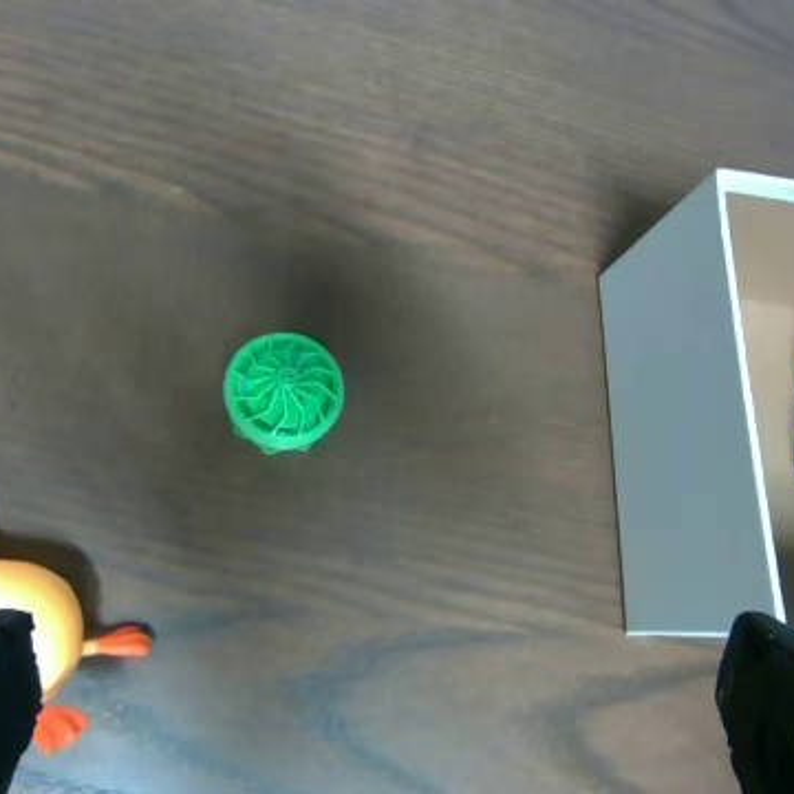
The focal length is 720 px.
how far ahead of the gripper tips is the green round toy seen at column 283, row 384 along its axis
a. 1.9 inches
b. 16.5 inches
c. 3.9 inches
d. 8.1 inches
d
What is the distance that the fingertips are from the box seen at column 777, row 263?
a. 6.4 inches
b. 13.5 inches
b
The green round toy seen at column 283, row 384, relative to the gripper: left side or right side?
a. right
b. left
b
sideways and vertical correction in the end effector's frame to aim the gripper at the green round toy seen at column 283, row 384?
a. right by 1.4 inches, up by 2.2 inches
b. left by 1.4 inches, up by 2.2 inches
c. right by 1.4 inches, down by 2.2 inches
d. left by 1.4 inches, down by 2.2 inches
d
